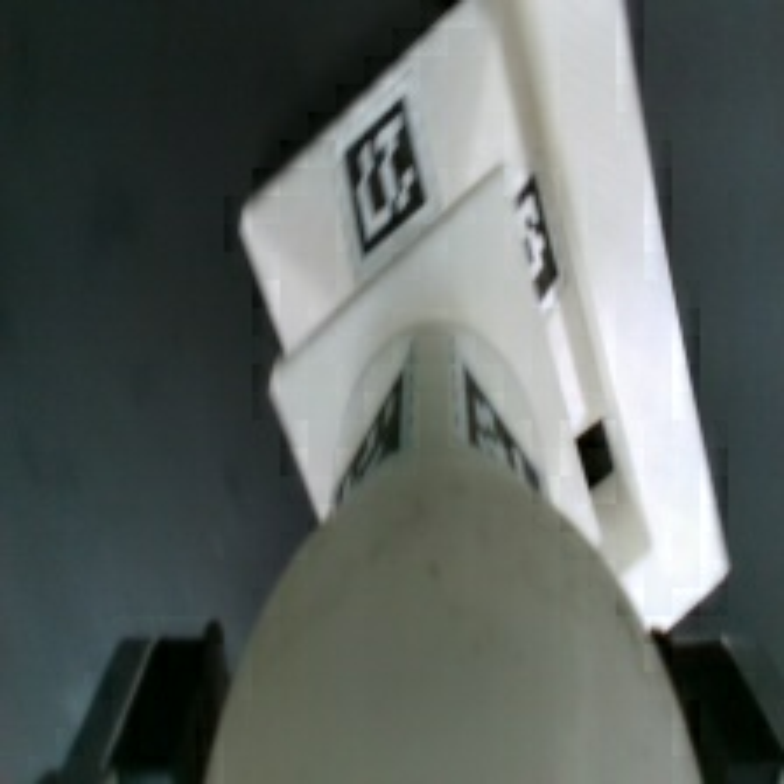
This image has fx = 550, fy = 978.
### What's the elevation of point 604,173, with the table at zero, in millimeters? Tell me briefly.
Its height is 31mm.

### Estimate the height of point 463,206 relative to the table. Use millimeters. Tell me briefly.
Its height is 62mm.

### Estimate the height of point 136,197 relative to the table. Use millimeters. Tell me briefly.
Its height is 0mm.

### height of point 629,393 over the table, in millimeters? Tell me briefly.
It's 30mm up.

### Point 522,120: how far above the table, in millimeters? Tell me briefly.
It's 15mm up.

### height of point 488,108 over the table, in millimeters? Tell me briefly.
It's 16mm up.

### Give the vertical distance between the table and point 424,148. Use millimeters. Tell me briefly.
It's 17mm up.

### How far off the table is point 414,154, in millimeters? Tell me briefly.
It's 17mm up.

